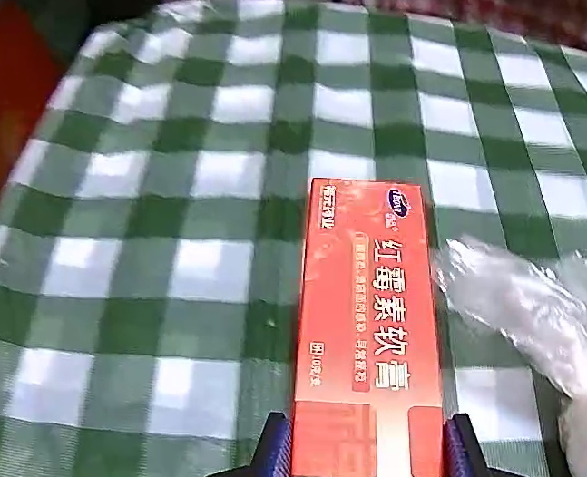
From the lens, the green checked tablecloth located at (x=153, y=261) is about 9.3 in away.
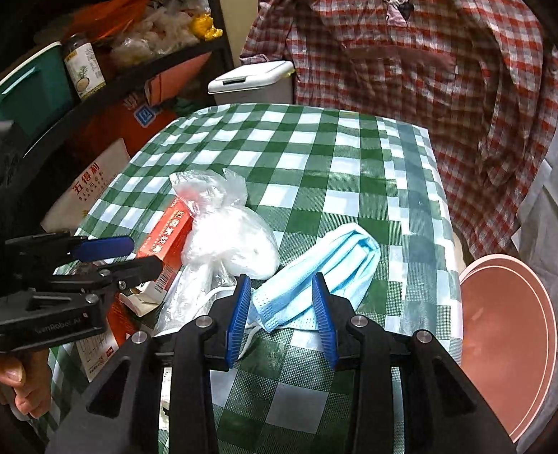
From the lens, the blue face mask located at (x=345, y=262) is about 5.3 in away.
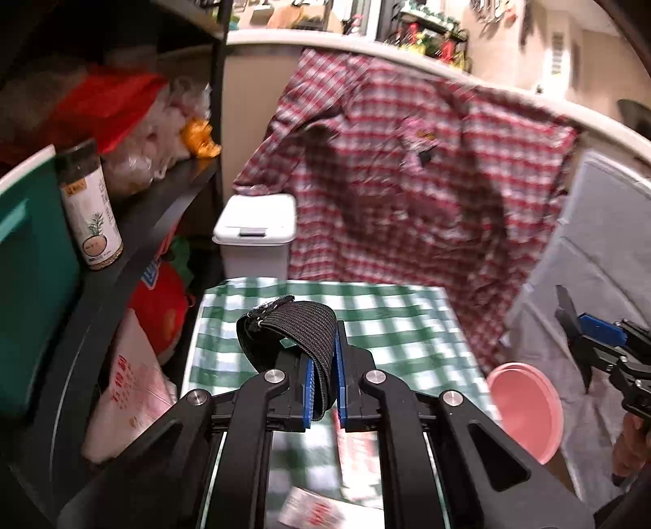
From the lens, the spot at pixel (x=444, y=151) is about 20.9 in away.
